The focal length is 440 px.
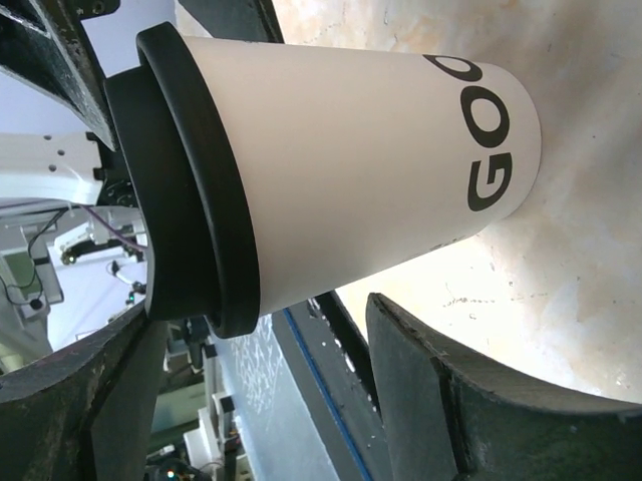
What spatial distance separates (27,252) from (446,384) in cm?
98.7

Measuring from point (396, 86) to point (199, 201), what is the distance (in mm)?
60

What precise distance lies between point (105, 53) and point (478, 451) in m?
0.78

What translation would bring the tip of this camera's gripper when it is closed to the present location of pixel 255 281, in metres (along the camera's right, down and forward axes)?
(0.003, -0.013, -0.056)

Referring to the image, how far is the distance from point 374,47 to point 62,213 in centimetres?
84.1

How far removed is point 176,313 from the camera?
0.10 m

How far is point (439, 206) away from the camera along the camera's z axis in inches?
4.76

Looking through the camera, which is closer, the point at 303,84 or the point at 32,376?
the point at 32,376

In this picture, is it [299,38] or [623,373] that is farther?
[299,38]

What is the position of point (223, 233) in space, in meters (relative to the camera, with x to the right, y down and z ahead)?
(-0.020, -0.001, 0.085)

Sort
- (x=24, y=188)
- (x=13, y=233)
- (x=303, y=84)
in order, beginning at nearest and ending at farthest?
(x=303, y=84) < (x=24, y=188) < (x=13, y=233)

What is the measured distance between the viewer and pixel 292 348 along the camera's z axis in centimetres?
40.6

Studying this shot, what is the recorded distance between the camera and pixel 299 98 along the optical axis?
0.315 feet

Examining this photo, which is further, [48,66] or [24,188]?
[24,188]

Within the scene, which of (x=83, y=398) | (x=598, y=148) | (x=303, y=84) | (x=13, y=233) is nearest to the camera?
(x=83, y=398)

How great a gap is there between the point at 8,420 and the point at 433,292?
183 millimetres

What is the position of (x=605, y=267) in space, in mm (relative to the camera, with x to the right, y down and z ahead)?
(83, 8, 134)

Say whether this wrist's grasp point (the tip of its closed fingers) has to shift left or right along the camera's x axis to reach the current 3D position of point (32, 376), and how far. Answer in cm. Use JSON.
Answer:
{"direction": "left", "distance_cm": 3.7}

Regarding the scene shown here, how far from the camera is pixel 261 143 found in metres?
0.09

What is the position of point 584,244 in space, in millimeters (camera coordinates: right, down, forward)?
(80, 1, 138)

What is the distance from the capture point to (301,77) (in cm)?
10.0

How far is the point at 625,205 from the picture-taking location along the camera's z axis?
126 millimetres

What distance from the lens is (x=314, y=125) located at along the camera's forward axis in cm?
9.6

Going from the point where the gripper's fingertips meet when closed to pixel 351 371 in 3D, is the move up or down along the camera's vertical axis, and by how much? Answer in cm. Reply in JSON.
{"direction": "down", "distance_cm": 7.2}

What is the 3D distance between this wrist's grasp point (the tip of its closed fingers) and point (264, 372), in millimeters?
412

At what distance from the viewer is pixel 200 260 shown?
89 millimetres

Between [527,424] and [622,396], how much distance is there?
0.11 metres
